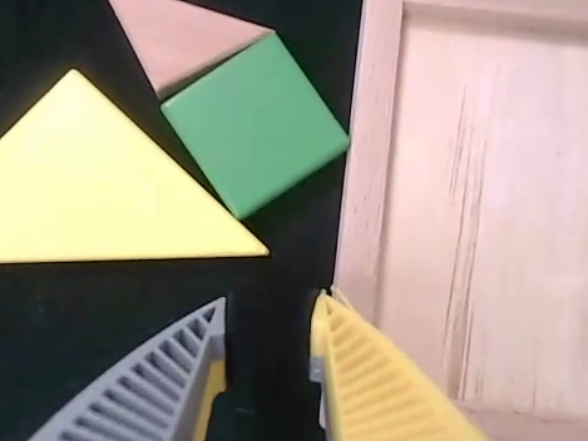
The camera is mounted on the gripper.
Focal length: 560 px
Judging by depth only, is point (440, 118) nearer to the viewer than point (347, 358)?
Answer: No.
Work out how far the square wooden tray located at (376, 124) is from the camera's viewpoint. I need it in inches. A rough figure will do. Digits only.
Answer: 6
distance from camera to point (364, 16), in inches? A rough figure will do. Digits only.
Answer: 6
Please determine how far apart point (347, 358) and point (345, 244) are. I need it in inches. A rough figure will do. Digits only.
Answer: 2
